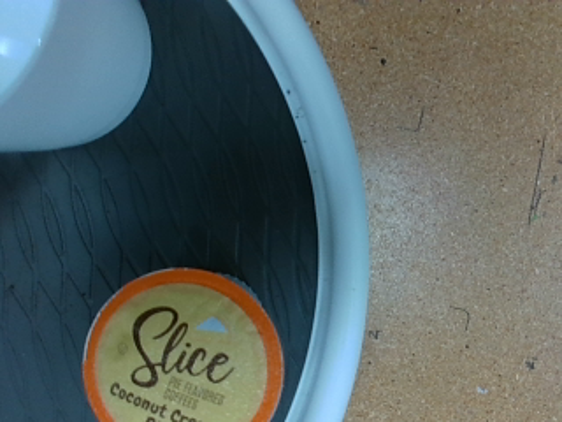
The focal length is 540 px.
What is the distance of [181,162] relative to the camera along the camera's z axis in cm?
17.8

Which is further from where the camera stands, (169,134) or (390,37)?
(390,37)

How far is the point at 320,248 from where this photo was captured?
0.586 feet

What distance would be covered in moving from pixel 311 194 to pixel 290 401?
69 millimetres

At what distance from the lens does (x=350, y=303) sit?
170mm

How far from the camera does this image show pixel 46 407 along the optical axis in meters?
0.182

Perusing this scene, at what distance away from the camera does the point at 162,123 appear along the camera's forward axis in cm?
17.7

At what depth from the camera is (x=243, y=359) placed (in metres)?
0.132

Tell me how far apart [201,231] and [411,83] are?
22.6 centimetres

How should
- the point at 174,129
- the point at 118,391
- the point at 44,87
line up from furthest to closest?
the point at 174,129, the point at 118,391, the point at 44,87

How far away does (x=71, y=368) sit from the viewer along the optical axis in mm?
181

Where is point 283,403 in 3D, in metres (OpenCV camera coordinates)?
(-0.002, 0.064, 0.179)

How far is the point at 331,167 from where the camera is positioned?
0.172 meters

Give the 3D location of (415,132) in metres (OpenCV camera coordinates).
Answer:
(0.083, -0.051, 0.356)

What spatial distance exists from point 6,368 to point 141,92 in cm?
10.3

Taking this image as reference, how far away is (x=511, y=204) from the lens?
14.23 inches

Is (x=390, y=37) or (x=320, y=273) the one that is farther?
(x=390, y=37)

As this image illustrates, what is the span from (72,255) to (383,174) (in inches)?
8.89

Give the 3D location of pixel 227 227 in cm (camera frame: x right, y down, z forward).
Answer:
(-2.1, 0.6, 17.9)

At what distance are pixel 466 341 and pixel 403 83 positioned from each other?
178 millimetres

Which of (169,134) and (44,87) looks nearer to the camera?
(44,87)

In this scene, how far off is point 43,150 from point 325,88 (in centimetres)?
9.1

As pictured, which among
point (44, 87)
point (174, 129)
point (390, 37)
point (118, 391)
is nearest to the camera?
point (44, 87)
